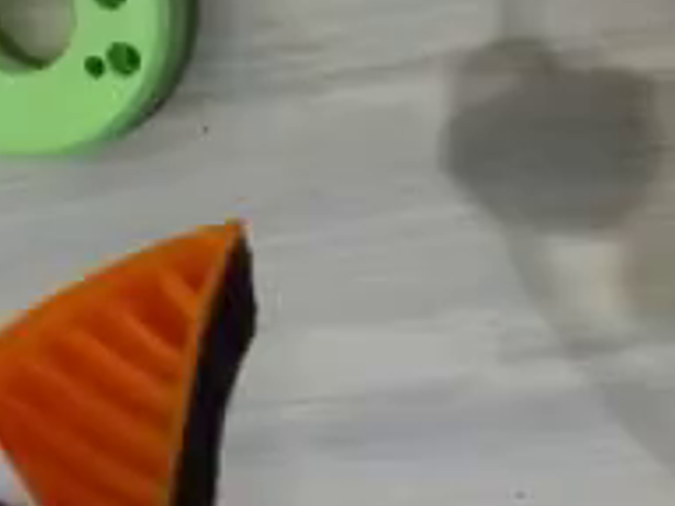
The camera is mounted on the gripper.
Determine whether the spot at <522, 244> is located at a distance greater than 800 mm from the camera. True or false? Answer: False.
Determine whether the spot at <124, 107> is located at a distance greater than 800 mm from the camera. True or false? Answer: False.
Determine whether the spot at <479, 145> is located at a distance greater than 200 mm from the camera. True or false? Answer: True.
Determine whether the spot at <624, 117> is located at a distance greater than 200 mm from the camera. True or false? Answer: True.
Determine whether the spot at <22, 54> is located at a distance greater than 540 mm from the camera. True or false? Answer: False.
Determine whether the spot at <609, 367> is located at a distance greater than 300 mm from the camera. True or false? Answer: True.
